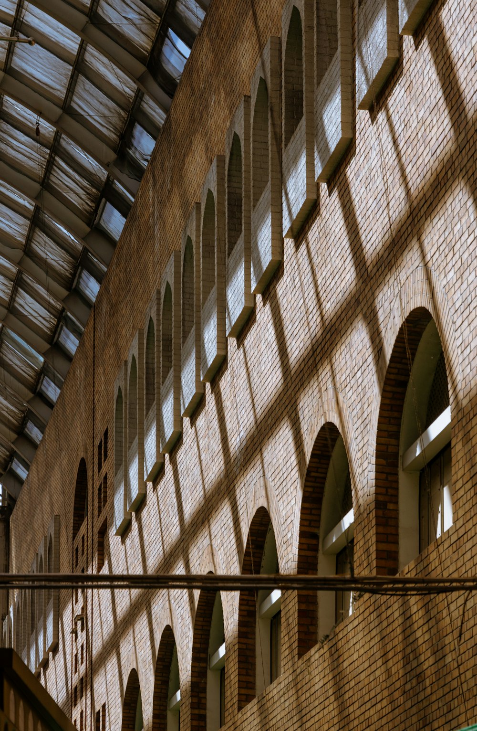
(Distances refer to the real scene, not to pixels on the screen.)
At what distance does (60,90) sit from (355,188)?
56.8 ft

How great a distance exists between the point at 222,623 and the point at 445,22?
11248 mm

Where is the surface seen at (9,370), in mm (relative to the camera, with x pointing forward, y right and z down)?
(43719, -7470, 171)

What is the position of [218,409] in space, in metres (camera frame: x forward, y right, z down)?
(19.69, -0.30, 0.65)

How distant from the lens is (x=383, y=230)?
13070mm

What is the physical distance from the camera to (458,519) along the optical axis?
10859 mm

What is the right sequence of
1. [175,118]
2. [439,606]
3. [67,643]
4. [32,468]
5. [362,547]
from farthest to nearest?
[32,468]
[67,643]
[175,118]
[362,547]
[439,606]

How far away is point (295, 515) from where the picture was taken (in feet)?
51.3

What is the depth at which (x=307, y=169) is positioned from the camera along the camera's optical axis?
15.3 m

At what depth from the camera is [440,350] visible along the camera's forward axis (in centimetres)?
1258

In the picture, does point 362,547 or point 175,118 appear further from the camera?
point 175,118

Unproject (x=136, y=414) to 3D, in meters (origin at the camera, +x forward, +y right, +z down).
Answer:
(26.97, -2.06, 0.99)

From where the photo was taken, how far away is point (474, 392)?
10633 mm

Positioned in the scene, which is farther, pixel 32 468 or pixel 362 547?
pixel 32 468

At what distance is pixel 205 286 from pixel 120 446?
8293 mm

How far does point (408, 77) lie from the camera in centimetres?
1273

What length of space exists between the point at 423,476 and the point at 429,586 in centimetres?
219

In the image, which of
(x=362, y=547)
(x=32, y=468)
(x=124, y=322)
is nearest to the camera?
(x=362, y=547)

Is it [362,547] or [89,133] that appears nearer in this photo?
[362,547]

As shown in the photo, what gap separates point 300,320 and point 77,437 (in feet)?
65.3

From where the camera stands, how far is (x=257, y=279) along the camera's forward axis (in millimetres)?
17406

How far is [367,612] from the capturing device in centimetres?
1296

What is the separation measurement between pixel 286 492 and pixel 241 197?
529 centimetres
